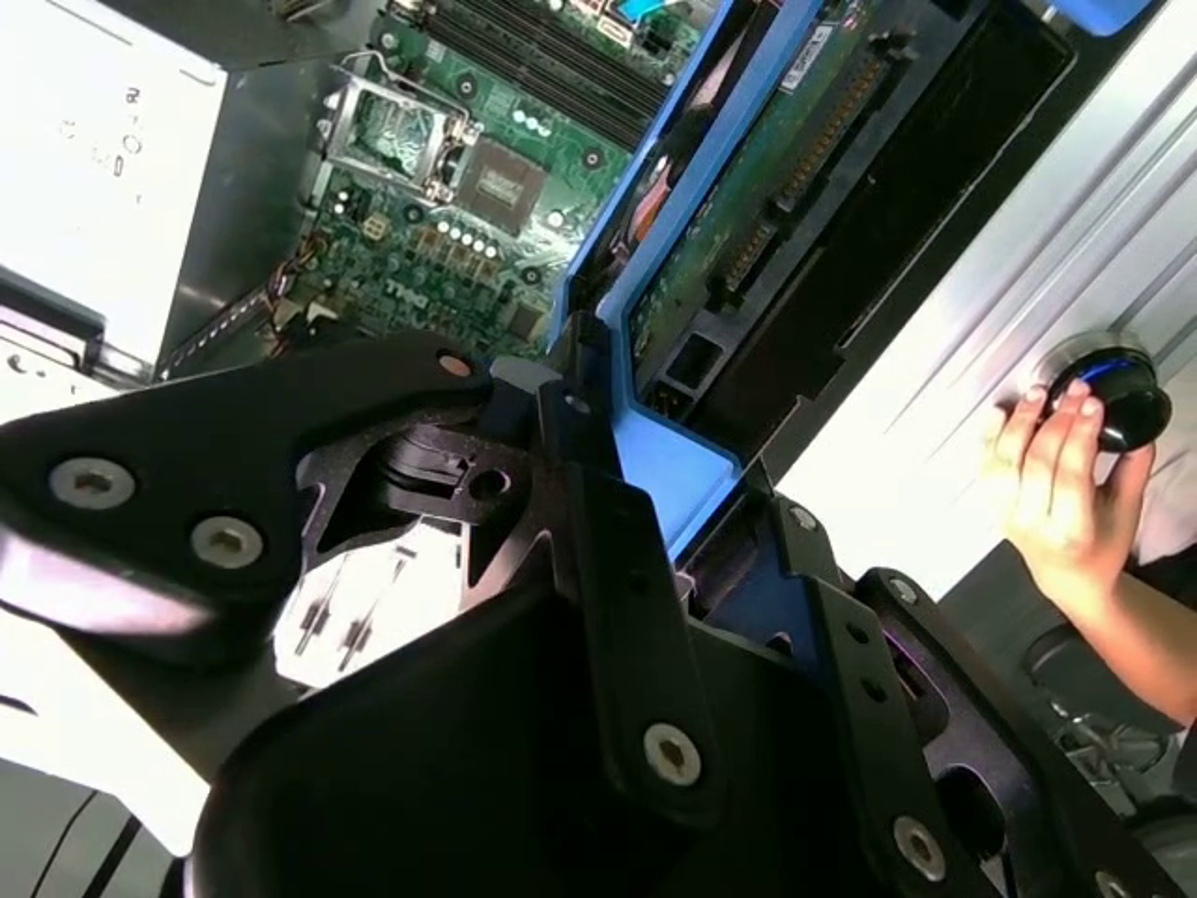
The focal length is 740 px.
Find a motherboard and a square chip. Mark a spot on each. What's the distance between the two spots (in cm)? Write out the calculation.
Motherboard: pixel (483, 139), depth: about 40.0 cm
Square chip: pixel (500, 188), depth: about 41.3 cm
Gap across the image: about 2.3 cm
Depth gap = 41.3 - 40.0 = 1.3 cm
Total distance = sqrt(gap across the image^2 + depth gap^2) = sqrt(2.3^2 + 1.3^2) = 2.6 cm
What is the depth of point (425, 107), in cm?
38.2
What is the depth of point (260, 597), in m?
0.07
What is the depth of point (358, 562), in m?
0.56
